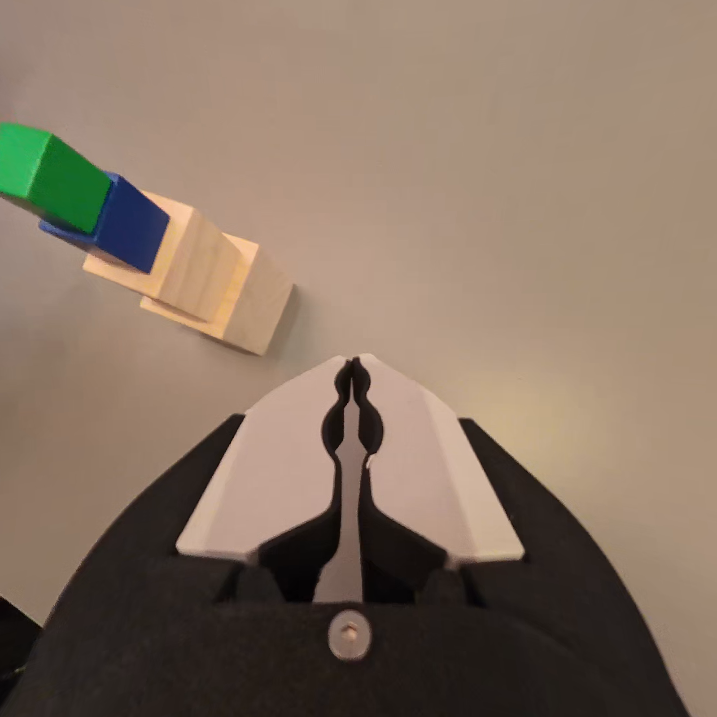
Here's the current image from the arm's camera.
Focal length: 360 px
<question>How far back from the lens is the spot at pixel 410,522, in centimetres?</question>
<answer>6.6 cm</answer>
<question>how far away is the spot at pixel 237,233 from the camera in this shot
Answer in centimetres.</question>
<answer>24.3 cm</answer>
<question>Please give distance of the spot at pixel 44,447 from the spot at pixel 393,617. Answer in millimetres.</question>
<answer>294 mm</answer>
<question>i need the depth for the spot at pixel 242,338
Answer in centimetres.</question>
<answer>19.3 cm</answer>
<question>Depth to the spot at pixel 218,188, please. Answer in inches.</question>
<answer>9.9 in</answer>
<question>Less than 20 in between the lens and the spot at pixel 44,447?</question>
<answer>yes</answer>
